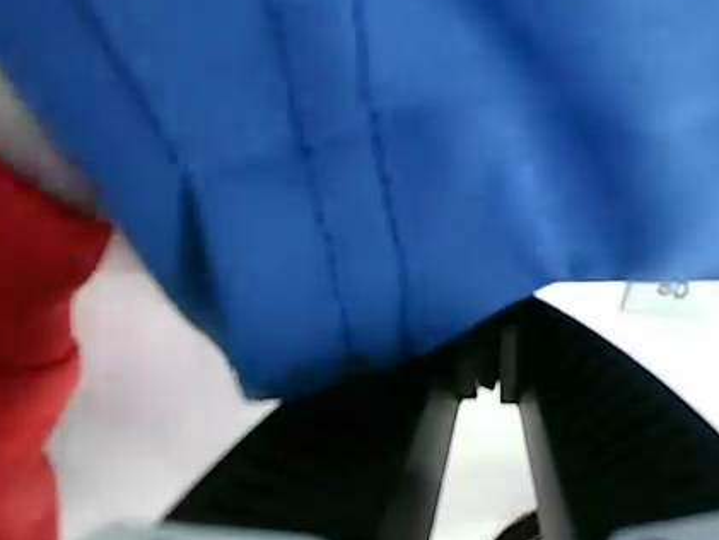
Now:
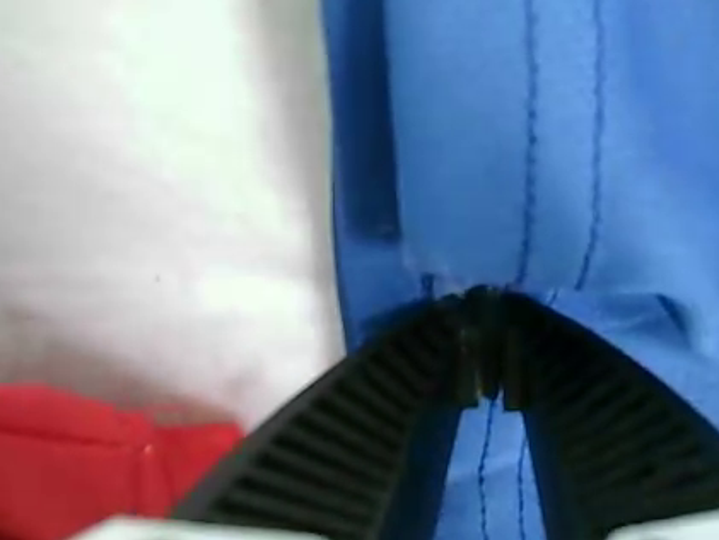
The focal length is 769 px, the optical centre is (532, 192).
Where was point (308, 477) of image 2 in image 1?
on the gripper
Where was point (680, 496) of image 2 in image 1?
on the gripper
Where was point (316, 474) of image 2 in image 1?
on the gripper
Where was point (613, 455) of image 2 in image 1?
on the gripper
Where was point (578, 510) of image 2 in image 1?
on the gripper
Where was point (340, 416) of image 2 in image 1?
on the gripper
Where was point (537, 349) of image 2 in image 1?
on the gripper
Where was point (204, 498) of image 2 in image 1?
on the gripper
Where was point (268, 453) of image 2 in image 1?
on the gripper
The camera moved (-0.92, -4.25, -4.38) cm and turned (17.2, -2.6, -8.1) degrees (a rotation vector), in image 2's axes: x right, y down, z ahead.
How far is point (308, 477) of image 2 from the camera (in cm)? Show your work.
Same point in image 1: it moves with the camera, so can't triangulate
Depth ≈ 8.7 cm
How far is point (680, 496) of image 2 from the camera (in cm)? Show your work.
Same point in image 1: it moves with the camera, so can't triangulate
Depth ≈ 8.4 cm
